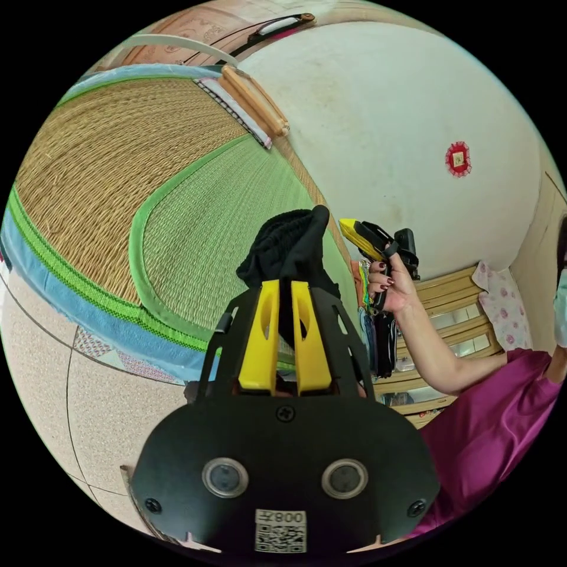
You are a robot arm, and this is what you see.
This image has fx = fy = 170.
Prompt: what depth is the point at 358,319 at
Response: Around 1.562 metres.

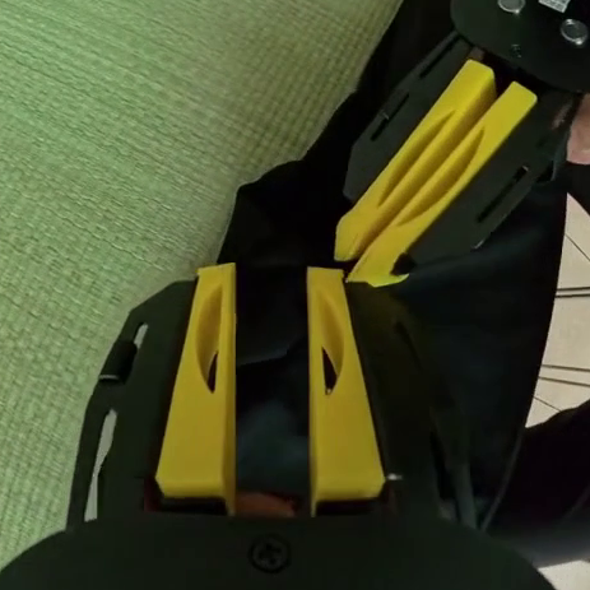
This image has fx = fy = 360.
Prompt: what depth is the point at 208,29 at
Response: Around 0.351 metres.

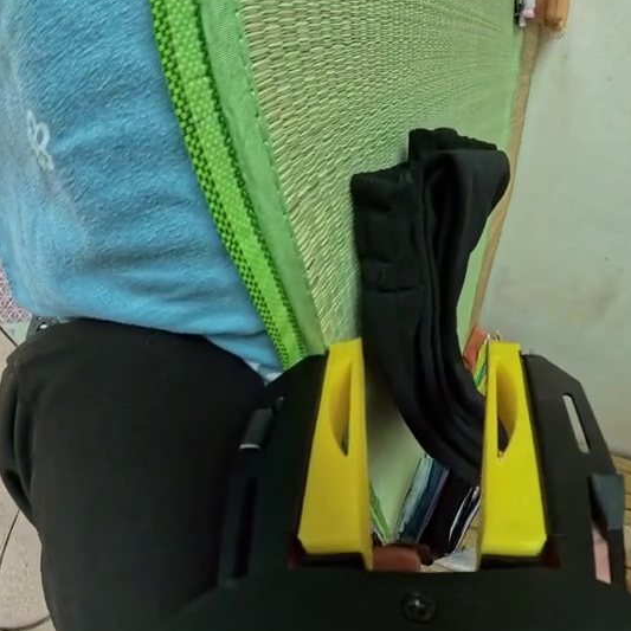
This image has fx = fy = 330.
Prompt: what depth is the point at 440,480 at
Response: Around 1.485 metres.

